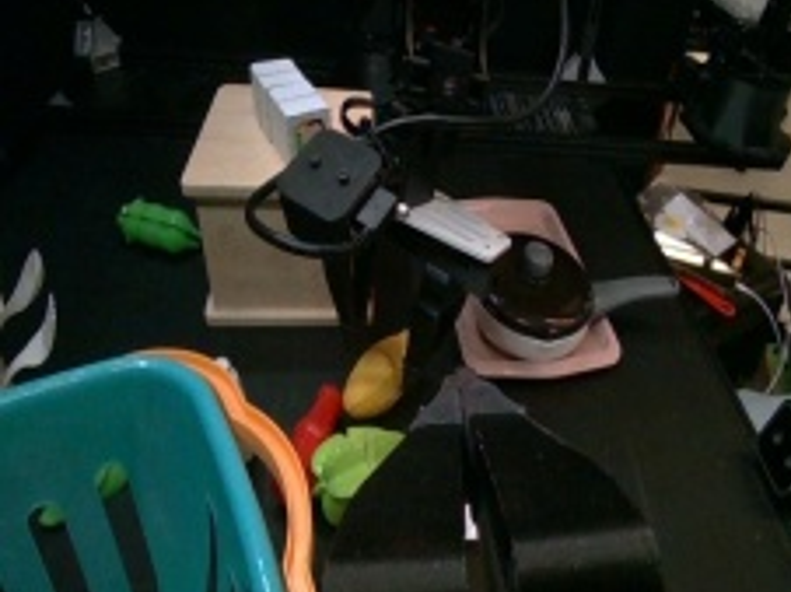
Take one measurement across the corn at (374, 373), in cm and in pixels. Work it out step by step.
Actual size ≈ 4.0 cm
Edges: (353, 371), (405, 377)
Size in the image = √((405 - 353)² + (377 - 371)²) = 52 px
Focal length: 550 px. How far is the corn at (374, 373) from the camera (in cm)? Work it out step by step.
Depth = focal length · actual size / size in the image = 550 · 4.0 / 52 = 42.3 cm
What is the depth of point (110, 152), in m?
0.63
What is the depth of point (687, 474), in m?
0.43
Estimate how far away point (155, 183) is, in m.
0.60
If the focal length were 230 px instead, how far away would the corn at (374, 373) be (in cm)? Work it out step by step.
Depth = focal length · actual size / size in the image = 230 · 4.0 / 52 = 17.7 cm
